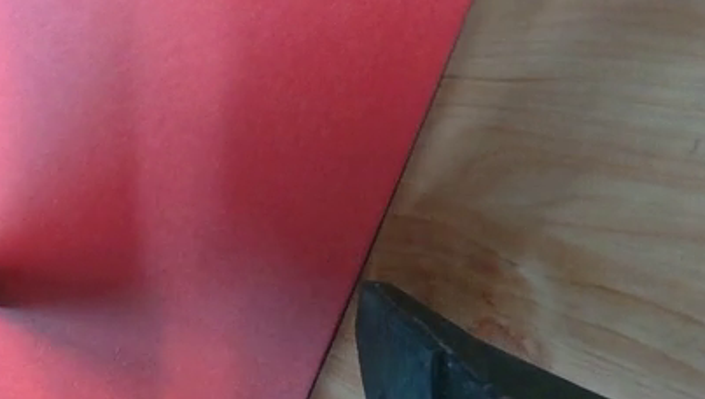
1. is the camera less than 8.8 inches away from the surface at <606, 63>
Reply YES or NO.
YES
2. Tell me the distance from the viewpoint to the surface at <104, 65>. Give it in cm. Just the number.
12.1
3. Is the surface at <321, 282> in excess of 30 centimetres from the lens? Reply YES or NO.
NO
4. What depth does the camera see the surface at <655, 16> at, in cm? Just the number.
12.0
